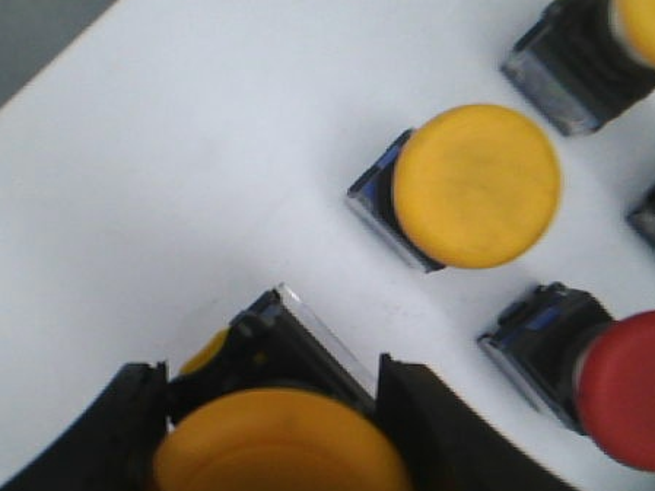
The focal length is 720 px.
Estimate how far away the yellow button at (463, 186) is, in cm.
16.5
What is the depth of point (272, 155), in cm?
23.8
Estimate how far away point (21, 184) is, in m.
0.236
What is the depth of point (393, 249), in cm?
23.9
